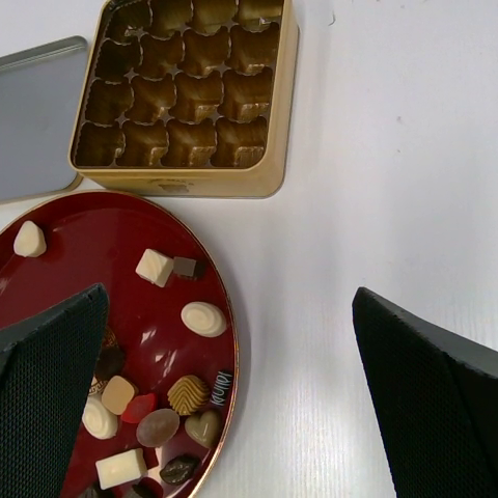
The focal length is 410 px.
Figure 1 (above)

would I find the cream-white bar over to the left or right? Left
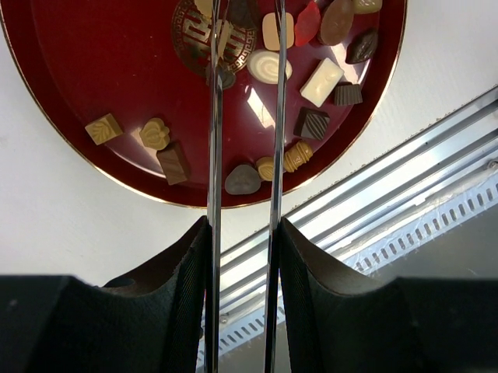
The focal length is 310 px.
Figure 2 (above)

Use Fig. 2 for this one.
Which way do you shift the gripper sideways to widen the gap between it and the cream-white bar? Left
